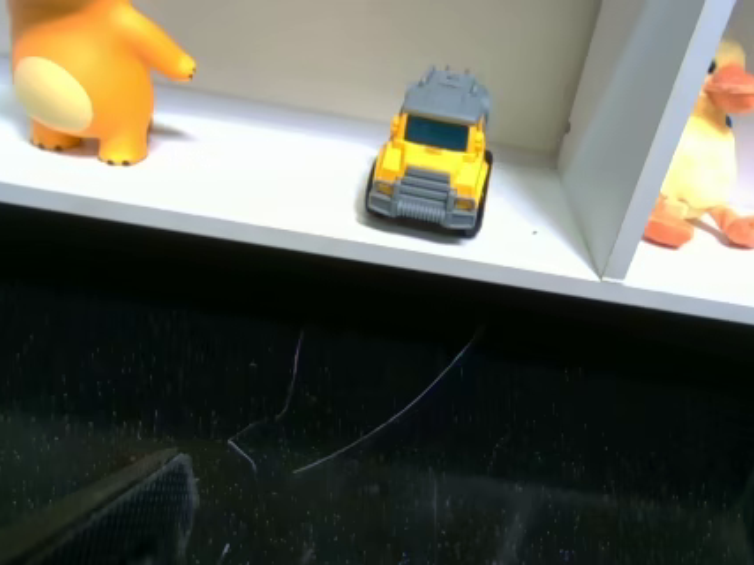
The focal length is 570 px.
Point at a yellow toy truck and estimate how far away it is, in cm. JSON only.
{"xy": [433, 150], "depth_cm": 28.6}
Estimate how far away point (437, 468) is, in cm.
29.5
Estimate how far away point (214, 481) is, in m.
0.266
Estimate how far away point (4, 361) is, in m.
0.306
